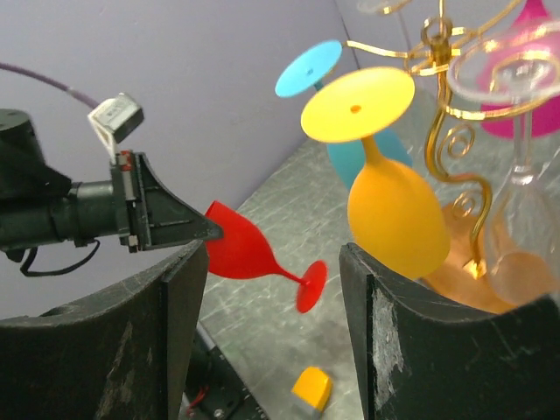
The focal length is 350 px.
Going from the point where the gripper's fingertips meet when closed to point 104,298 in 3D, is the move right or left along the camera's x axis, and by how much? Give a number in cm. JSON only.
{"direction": "left", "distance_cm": 4.3}

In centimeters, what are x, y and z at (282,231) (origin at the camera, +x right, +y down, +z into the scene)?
(-0.9, 4.8, 69.3)

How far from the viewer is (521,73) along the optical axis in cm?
17.1

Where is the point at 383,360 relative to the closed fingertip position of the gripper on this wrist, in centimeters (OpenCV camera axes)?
(2.7, 2.1, -6.4)

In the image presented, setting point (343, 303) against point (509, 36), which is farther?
point (343, 303)

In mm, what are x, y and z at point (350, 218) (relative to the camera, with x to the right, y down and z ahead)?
(55, 9, 298)

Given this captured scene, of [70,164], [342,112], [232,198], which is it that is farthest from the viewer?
[232,198]

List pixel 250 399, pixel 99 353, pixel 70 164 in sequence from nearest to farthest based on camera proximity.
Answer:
pixel 99 353 < pixel 250 399 < pixel 70 164

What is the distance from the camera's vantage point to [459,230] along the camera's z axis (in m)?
0.49

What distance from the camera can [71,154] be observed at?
60.7 centimetres

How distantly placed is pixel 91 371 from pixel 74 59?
658 mm

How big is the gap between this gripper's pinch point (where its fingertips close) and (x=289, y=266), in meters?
0.48

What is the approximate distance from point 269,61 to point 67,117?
42.2cm

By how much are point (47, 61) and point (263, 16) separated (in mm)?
420

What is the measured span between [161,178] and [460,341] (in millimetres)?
714

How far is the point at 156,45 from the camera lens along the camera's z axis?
63.0cm

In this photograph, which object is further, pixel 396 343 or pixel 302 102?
pixel 302 102

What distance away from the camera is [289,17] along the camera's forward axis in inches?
30.17

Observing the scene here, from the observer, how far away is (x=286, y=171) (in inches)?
32.50

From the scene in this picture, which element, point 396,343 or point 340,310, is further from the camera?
point 340,310

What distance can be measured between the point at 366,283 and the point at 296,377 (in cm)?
43.6

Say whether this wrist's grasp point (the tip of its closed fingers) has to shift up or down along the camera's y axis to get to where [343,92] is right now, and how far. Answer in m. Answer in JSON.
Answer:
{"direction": "up", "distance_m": 0.098}

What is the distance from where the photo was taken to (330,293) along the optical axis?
21.47 inches

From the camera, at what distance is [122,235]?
317 millimetres

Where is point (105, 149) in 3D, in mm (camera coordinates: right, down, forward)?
(-337, -108, 635)

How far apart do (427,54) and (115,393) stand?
0.29 m

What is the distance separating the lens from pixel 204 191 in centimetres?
77.6
